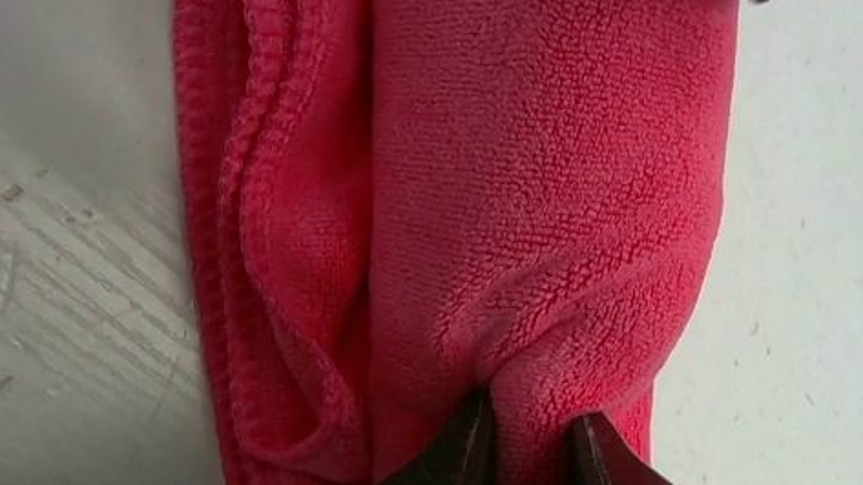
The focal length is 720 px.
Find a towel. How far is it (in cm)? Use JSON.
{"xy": [453, 86], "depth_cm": 13.1}
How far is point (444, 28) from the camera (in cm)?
13.1
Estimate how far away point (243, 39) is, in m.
0.141
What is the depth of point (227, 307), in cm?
14.1
